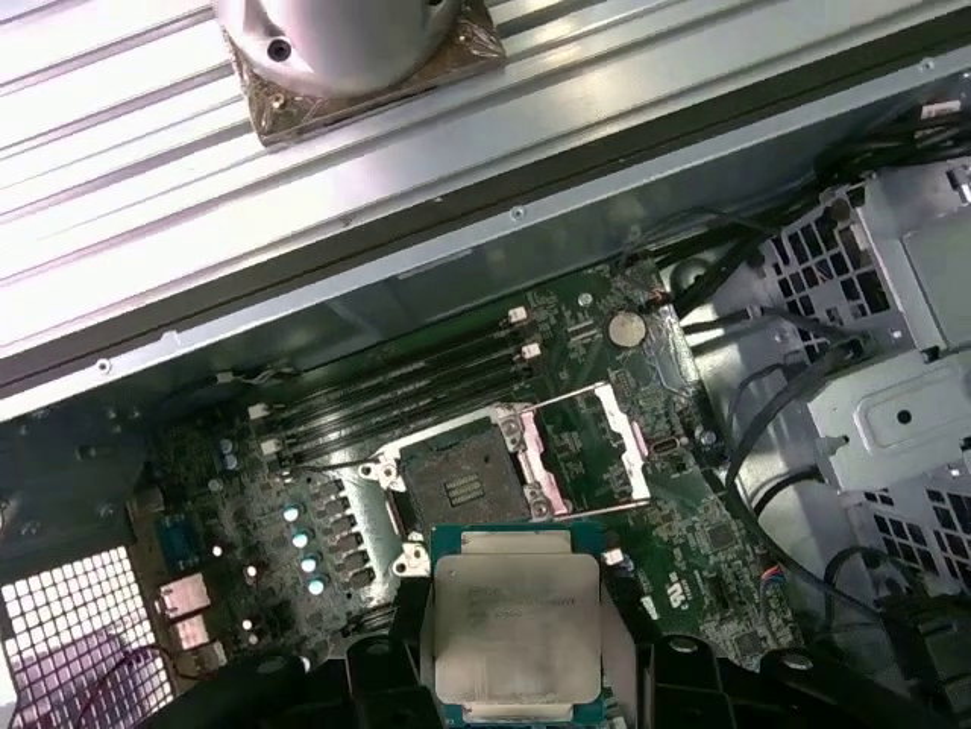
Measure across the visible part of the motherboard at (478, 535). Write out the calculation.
True size ~ 30.0 cm
Edge pixels: (175, 646), (721, 448)
Size in pixels = sqrt((721 - 175)**2 + (646 - 448)**2) = 581 px
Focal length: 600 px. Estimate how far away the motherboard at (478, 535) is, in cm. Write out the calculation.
Distance = focal length * true size / size in pixels = 600 * 30.0 / 581 = 31.0 cm
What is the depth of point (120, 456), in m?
0.272
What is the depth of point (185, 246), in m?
0.367
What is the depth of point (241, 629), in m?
0.321
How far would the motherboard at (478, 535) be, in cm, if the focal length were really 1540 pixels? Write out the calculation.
Distance = focal length * true size / size in pixels = 1540 * 30.0 / 581 = 79.5 cm
